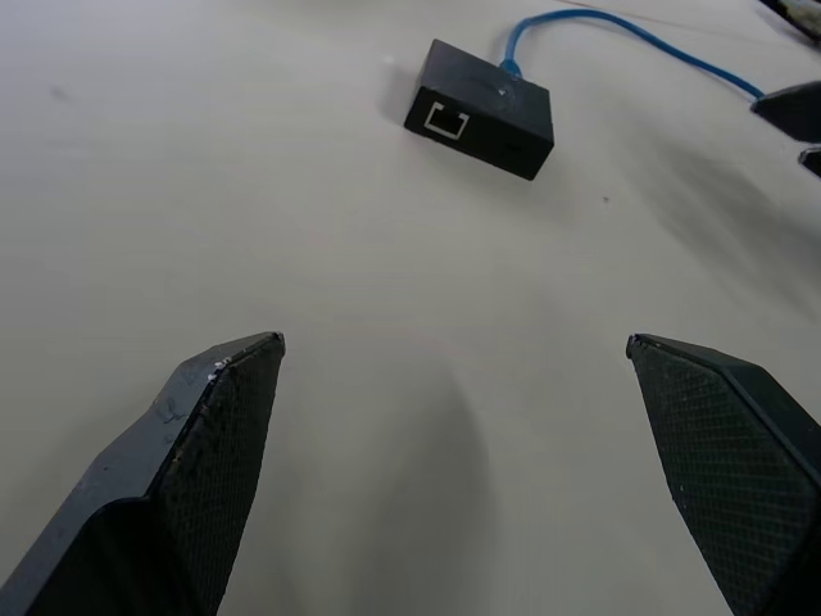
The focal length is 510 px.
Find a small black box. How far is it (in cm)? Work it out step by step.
Pixel: (475, 108)
Endpoints: (419, 83), (554, 139)
Size in the image = sqrt((554 - 419)**2 + (139 - 83)**2) = 146 px
Physical size ~ 5.4 cm
Depth = focal length * physical size / size in the image = 510 * 5.4 / 146 = 18.9 cm
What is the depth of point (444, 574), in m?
0.10
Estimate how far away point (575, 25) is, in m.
0.31
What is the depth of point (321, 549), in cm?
9.4
